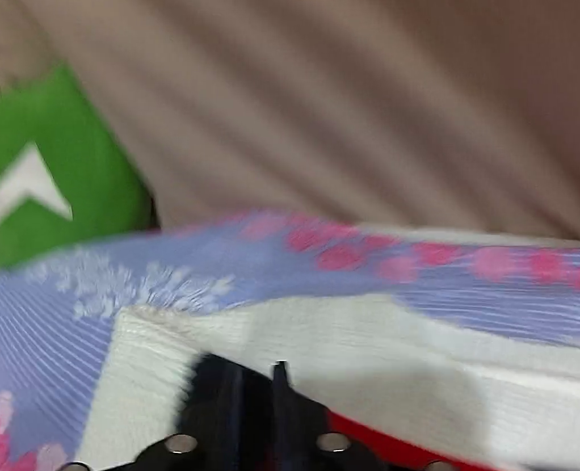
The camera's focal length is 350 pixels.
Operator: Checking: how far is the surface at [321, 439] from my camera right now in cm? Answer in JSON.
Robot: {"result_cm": 7.5}
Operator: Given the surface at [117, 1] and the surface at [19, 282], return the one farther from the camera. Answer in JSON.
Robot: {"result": "surface at [19, 282]"}
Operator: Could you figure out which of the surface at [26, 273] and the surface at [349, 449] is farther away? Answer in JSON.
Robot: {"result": "surface at [26, 273]"}
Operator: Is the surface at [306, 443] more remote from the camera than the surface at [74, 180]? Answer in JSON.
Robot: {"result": false}
